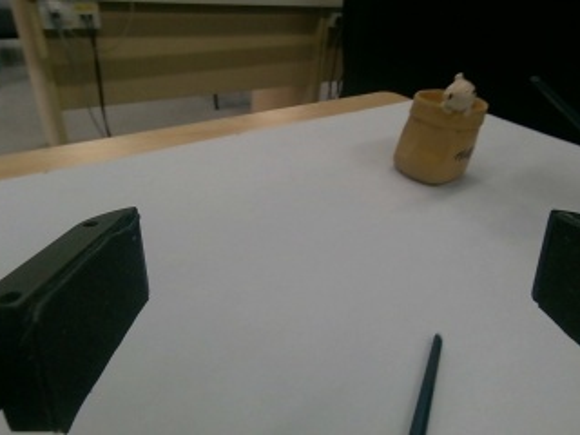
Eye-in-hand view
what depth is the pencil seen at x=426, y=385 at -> approx. 19.8 cm
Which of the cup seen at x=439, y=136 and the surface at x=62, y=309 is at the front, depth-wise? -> the surface at x=62, y=309
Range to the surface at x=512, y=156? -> approx. 47.5 cm
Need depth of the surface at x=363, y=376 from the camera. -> approx. 20.7 cm
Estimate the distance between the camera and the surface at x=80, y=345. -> approx. 6.8 cm
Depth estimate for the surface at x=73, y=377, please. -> approx. 6.6 cm
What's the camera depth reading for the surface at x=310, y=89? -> approx. 198.9 cm
